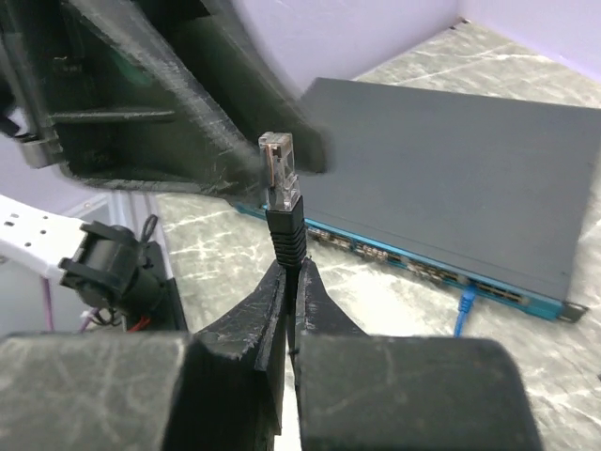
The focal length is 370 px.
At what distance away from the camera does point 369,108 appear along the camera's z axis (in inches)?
23.24

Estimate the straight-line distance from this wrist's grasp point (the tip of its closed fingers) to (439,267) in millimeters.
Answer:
301

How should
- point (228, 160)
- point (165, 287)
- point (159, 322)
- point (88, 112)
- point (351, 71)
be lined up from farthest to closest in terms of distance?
point (351, 71), point (165, 287), point (159, 322), point (88, 112), point (228, 160)

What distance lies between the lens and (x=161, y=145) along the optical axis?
0.11m

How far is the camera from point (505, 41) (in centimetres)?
66.5

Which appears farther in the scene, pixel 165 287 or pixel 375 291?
pixel 165 287

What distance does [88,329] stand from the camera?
0.53 meters

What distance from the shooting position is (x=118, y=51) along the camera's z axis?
3.88 inches

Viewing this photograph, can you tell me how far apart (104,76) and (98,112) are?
1.2 centimetres

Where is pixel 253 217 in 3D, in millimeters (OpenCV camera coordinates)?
(-85, -9, 580)

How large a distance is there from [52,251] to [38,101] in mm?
342

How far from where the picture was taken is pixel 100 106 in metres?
0.12

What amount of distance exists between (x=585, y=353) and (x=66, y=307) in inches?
26.91

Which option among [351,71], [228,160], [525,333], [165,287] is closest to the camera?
[228,160]

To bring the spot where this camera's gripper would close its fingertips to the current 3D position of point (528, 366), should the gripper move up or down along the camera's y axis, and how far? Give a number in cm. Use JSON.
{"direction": "down", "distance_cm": 12.6}

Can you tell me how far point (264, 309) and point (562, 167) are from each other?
47.6 centimetres

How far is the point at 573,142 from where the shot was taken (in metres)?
0.45

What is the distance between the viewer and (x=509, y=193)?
1.434ft

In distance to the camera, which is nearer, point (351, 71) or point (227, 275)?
point (227, 275)

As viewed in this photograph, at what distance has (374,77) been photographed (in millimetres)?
705

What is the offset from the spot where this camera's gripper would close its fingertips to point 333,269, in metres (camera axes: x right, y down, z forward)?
(0.040, 0.042, 0.339)

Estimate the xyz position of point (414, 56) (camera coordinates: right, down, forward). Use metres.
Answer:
(0.207, -0.322, 0.711)

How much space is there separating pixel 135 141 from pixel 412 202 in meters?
0.39

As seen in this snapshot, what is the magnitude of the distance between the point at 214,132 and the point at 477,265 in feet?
1.22

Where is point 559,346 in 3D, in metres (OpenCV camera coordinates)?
(0.255, 0.125, 0.371)

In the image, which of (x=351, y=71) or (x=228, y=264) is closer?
(x=228, y=264)

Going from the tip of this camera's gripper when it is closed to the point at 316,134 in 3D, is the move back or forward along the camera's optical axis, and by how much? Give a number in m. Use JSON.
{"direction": "back", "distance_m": 0.030}
